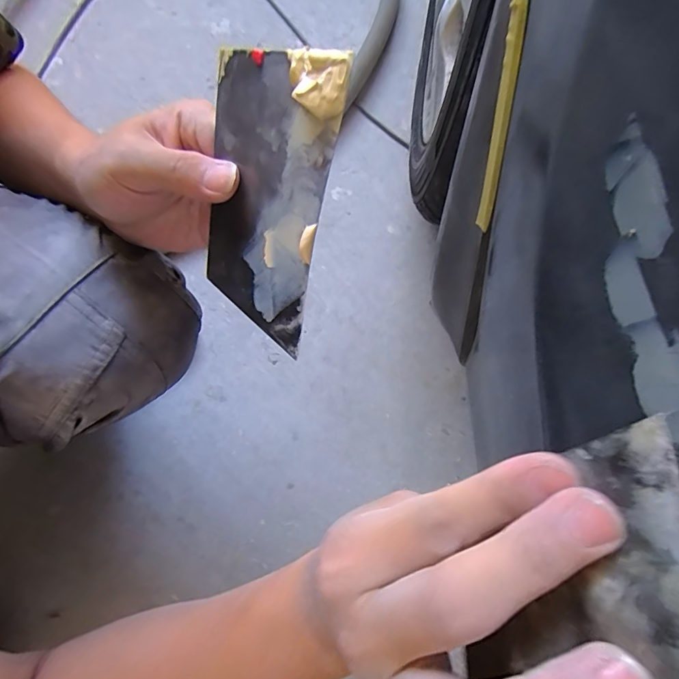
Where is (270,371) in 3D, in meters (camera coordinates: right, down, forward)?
(-0.101, 0.047, 0.619)

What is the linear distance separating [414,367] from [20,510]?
57.3cm

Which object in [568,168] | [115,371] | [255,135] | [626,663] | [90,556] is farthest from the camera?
[90,556]

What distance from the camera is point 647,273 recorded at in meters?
0.111

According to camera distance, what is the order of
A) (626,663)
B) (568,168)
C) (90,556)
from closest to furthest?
(626,663), (568,168), (90,556)

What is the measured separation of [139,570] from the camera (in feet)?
1.841

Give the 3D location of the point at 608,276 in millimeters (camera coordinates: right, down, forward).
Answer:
(79, -18, 124)

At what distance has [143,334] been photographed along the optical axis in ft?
0.850

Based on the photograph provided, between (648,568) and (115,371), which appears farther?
(115,371)

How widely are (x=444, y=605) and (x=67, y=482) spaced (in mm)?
630

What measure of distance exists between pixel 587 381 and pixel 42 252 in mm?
269

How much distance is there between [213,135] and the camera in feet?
0.699

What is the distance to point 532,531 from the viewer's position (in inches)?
4.64

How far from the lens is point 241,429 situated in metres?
0.599

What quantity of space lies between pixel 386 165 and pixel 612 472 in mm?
646

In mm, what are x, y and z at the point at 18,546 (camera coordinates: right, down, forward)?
(-424, 273, 558)

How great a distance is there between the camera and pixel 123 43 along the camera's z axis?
73.7cm

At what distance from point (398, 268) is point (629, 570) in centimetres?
55.9

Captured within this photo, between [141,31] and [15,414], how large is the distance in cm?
78.4

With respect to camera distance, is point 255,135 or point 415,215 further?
point 415,215

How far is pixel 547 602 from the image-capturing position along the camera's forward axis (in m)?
0.128

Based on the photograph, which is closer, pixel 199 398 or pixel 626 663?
pixel 626 663

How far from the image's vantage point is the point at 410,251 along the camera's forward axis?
0.653 m
